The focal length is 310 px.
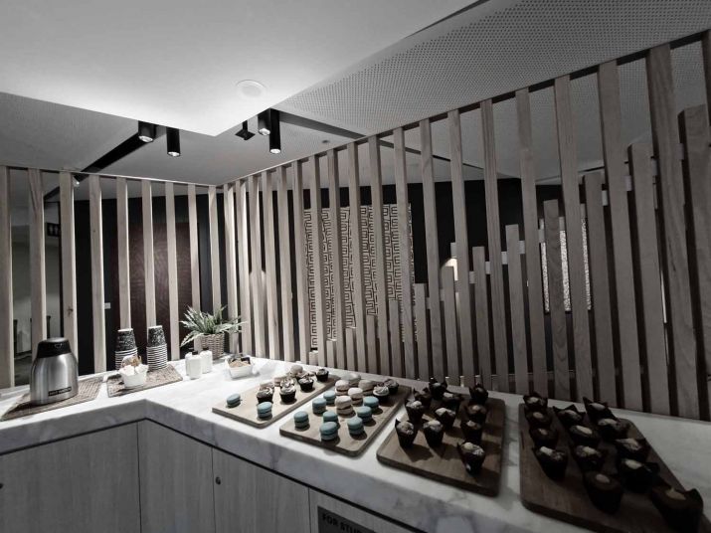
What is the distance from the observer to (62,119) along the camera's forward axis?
1.91m

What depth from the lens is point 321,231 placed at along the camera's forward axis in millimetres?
1842

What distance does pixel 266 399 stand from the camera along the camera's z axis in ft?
4.17

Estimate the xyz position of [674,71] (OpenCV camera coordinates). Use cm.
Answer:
(174, -107, 168)

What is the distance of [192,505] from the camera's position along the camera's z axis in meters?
1.20

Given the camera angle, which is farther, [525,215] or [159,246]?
[159,246]

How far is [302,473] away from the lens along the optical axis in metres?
0.92

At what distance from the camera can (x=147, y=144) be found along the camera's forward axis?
2.29m

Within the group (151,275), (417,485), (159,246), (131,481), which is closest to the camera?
(417,485)

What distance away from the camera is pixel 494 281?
1327 mm

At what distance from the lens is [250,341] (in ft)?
7.00

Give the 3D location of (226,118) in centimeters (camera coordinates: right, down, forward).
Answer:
(-62, -71, 148)

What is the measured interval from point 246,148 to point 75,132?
1095mm

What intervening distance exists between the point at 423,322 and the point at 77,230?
458 cm

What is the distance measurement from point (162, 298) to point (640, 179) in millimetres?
4273

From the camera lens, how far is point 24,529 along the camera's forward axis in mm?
1176

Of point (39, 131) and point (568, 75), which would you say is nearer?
point (568, 75)

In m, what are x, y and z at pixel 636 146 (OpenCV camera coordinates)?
(0.99, -0.42, 1.08)

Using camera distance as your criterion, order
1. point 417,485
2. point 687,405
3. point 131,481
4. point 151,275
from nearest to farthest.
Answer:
point 417,485, point 687,405, point 131,481, point 151,275

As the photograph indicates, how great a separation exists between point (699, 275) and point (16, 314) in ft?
30.5

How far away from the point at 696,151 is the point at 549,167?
99.2 inches

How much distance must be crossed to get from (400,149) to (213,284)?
1516 millimetres

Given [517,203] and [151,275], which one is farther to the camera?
[517,203]
